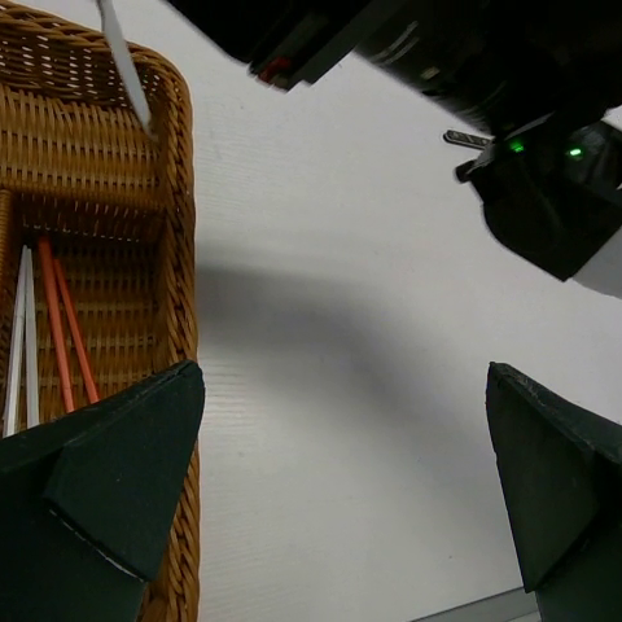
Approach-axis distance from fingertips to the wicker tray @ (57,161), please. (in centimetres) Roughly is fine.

Still 23 cm.

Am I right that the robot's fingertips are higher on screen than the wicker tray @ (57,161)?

No.

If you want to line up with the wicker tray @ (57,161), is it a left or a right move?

Going by the photo, left.

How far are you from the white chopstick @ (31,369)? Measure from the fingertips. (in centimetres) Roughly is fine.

roughly 25 cm

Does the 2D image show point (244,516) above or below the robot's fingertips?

In the 2D image, point (244,516) is below the robot's fingertips.

